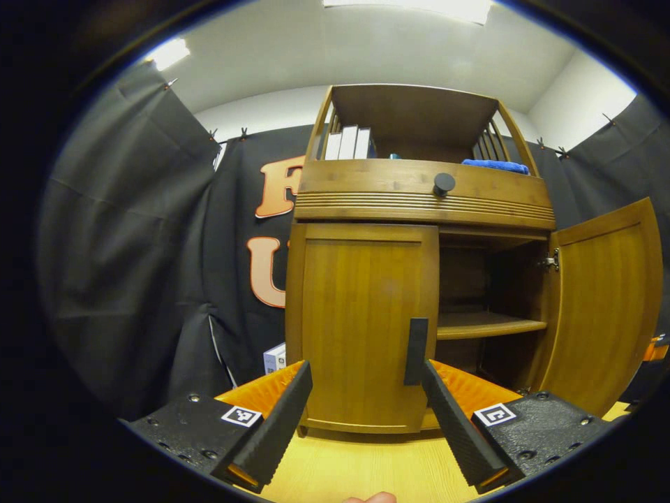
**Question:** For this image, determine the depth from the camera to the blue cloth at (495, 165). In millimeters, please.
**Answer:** 381 millimeters.

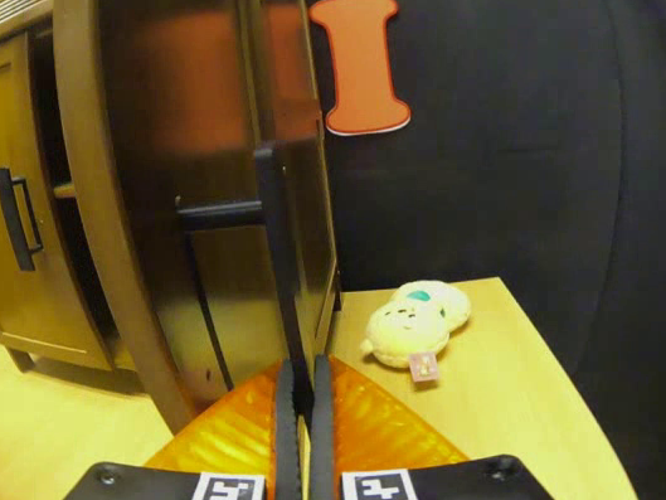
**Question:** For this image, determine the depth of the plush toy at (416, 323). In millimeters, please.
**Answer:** 615 millimeters.

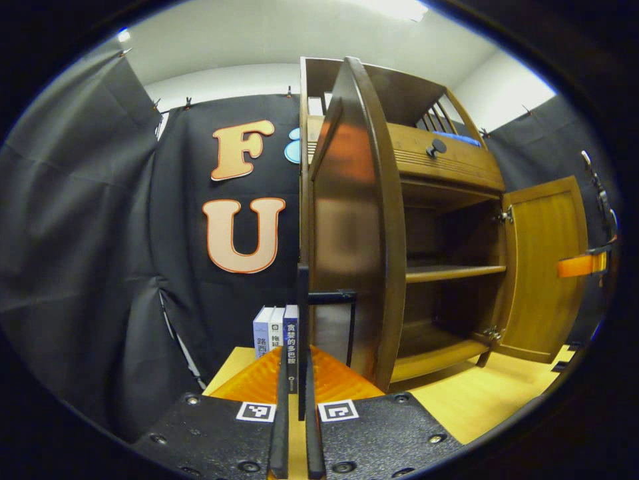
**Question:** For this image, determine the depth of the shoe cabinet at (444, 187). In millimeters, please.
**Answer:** 409 millimeters.

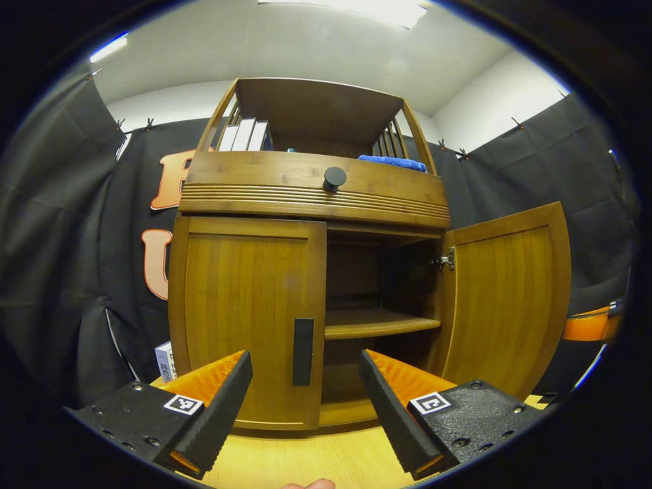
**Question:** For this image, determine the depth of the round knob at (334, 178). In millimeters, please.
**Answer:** 356 millimeters.

